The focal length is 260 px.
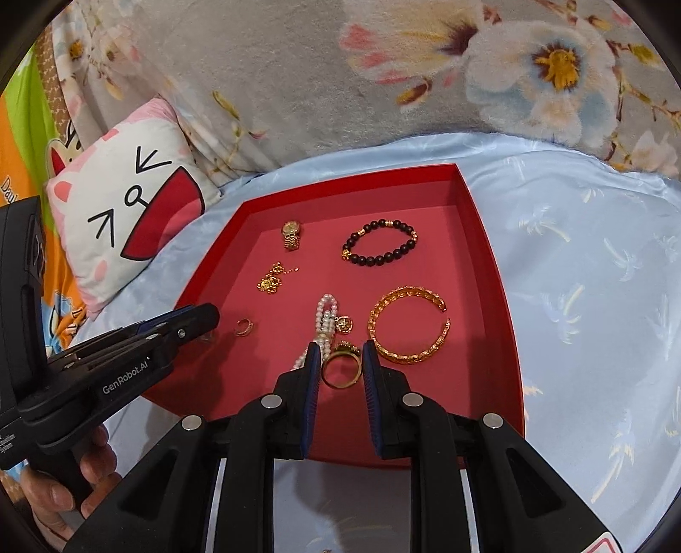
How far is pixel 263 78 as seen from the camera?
27.7cm

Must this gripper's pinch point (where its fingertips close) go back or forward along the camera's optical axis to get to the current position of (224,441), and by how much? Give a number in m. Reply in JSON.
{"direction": "back", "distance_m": 0.067}

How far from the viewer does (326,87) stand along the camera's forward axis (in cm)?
28.0

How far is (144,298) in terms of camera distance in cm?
31.6

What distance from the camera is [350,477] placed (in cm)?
12.2

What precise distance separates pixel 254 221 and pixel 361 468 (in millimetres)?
283

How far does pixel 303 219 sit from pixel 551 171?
297mm

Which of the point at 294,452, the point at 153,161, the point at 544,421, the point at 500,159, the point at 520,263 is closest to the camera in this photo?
the point at 294,452

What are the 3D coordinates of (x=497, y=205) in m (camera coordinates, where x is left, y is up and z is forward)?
(-0.151, 0.078, 0.215)

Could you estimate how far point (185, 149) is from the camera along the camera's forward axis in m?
0.400

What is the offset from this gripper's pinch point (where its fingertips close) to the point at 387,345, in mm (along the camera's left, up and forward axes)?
(-29, -3, 44)

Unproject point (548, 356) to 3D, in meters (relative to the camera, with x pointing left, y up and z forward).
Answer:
(-0.136, -0.046, 0.129)

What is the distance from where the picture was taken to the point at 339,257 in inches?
9.65

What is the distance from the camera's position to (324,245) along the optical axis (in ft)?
0.861

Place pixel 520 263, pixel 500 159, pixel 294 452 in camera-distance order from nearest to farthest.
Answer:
pixel 294 452, pixel 520 263, pixel 500 159

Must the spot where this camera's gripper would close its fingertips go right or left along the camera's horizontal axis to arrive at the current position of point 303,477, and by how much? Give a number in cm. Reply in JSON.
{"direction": "left", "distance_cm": 2.4}

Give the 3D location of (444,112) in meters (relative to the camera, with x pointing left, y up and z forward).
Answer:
(-0.131, 0.223, 0.267)

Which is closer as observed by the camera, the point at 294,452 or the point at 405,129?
the point at 294,452

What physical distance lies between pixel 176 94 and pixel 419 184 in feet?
1.570

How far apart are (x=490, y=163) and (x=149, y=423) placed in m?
0.440

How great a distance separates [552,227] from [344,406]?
227mm

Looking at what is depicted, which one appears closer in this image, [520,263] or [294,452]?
[294,452]

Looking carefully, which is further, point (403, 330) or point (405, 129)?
point (405, 129)

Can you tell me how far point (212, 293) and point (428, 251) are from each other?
0.674 ft

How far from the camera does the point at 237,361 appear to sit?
0.658 ft

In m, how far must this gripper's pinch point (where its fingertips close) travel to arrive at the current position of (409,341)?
0.060

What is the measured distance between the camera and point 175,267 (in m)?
0.342
